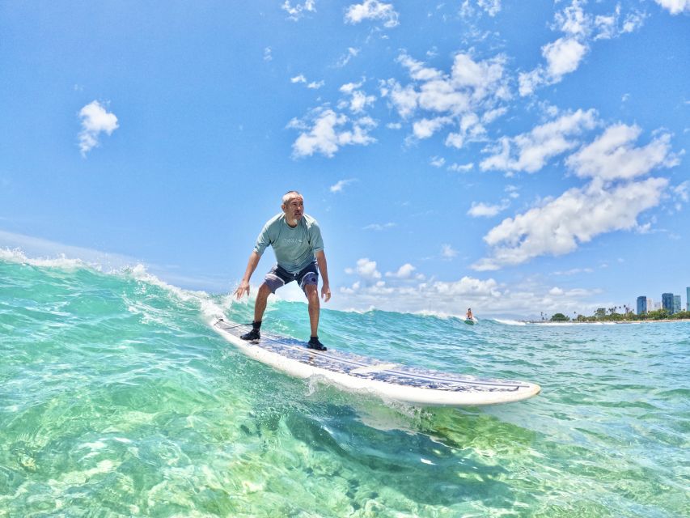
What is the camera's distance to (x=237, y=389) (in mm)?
5352

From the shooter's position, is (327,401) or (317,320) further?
(317,320)

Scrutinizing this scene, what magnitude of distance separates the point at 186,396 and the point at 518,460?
3.80 m

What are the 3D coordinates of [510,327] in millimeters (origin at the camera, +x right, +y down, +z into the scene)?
(16991, 7004, 40500)

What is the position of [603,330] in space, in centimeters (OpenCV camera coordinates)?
(2381, 661, 3647)

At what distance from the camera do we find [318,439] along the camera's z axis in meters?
4.16

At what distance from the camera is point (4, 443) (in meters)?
3.49

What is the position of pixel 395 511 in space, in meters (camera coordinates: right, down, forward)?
(0.40, 1.98, 3.10)

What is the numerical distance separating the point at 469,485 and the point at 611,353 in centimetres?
1216

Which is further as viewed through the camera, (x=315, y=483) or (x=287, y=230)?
(x=287, y=230)

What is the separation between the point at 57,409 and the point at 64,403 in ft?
0.47

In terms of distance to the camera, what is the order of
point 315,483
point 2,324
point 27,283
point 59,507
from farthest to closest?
point 27,283 > point 2,324 > point 315,483 > point 59,507

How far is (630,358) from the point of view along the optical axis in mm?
11344

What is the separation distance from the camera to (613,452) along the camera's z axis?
4.29m

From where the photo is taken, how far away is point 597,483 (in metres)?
3.61

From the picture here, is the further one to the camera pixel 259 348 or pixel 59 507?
pixel 259 348

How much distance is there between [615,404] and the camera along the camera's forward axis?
6.16 m

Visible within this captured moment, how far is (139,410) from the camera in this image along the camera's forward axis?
4.31 metres

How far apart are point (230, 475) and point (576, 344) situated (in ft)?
56.9

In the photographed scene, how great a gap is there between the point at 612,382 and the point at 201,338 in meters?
8.33

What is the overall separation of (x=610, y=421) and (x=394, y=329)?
13.3 meters

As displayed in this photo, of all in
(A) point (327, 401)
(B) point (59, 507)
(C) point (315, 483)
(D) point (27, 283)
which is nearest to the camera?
(B) point (59, 507)

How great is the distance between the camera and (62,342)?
6.28m
